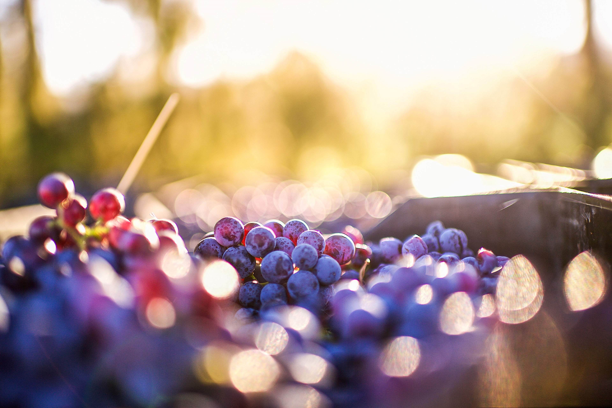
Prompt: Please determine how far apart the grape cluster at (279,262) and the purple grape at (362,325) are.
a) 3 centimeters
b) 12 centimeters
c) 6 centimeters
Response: c) 6 centimeters

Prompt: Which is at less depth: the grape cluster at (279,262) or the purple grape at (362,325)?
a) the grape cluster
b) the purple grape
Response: b) the purple grape

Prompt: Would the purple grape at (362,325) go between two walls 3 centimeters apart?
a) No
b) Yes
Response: b) Yes

